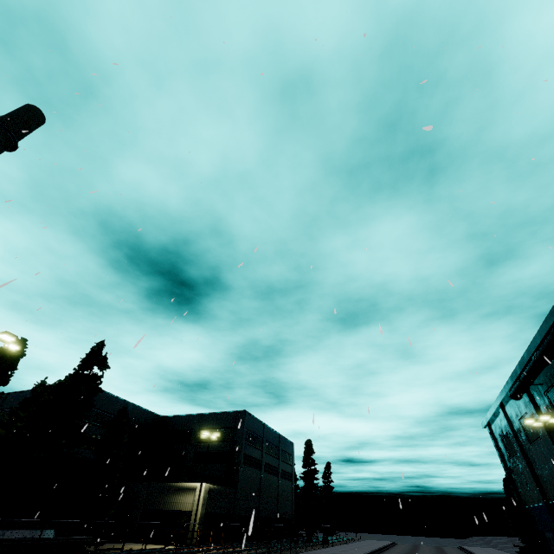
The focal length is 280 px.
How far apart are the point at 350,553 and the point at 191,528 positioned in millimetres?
16840

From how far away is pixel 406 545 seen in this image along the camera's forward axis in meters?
50.7

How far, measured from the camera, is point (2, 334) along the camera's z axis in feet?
52.3

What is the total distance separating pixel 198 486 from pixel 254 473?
13.9 metres

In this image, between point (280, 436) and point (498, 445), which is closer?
point (498, 445)

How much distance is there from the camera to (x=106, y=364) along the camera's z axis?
2528 cm

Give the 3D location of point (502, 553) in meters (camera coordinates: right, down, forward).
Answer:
(32.13, 39.41, 39.47)

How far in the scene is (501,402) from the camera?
118 feet

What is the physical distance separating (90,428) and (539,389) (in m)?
52.8

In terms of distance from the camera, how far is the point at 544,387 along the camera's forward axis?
27.2 m

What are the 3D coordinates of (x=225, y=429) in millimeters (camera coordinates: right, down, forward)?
(-8019, 23786, 43125)

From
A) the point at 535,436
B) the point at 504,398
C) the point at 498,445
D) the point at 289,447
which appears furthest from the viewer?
the point at 289,447

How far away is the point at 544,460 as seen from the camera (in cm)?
3033

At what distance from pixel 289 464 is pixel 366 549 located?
76.9ft

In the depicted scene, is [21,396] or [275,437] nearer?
[21,396]

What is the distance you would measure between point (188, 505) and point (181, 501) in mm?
1093

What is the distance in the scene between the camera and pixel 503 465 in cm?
4150

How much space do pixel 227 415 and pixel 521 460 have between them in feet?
134

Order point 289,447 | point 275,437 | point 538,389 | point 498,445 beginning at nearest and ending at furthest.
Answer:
point 538,389
point 498,445
point 275,437
point 289,447

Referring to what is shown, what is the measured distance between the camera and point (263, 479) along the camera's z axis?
148ft

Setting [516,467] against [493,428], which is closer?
[516,467]

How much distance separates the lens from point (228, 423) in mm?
43469

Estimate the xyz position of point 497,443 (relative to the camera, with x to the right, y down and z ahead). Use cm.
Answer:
(3422, 2589, 4303)
